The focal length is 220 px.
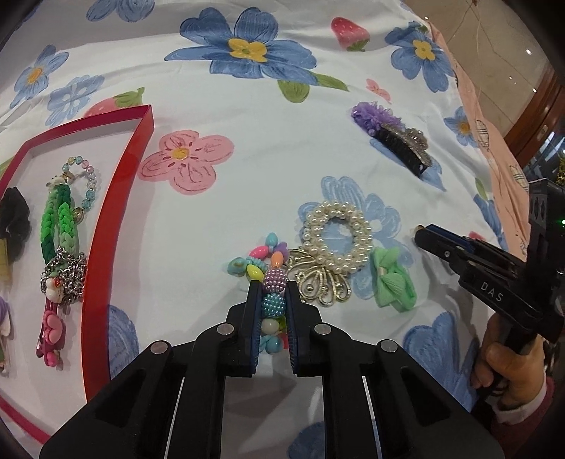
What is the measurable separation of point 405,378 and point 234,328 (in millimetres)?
68

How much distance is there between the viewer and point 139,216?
0.435 feet

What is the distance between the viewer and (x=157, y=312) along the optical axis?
0.346 ft

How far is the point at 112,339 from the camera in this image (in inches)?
3.47

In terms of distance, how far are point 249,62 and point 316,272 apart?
343 mm

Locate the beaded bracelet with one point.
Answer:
(270, 282)

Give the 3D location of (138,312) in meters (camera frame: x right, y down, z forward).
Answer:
(-0.077, 0.046, 0.102)

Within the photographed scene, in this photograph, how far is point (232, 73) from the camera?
24.8cm

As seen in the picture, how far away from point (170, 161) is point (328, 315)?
0.17 meters

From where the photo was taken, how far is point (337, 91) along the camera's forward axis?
0.987 feet

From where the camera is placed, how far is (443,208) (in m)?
0.23

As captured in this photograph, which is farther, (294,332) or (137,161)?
(137,161)

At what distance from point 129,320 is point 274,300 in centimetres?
8.6

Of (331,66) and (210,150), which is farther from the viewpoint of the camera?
(331,66)

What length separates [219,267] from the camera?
0.13 m

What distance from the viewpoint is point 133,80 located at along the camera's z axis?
0.647ft

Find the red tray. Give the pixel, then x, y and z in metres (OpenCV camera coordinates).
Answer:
(117, 198), at (-0.104, -0.023, 0.118)

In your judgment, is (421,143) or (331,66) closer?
(421,143)

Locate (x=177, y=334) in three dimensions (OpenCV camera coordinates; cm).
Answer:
(-5.2, 5.6, 10.2)
